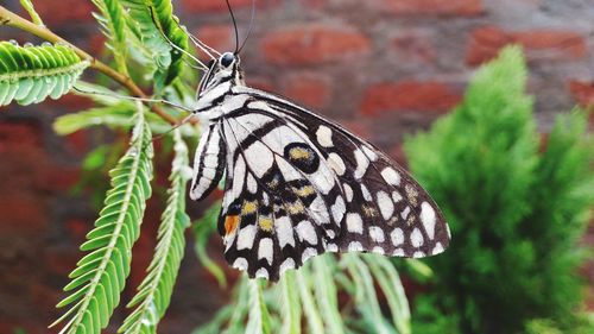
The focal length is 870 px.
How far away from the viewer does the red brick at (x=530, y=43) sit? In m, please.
1.58 meters
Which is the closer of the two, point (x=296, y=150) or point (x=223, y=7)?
point (x=296, y=150)
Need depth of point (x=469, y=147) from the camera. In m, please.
1.34 meters
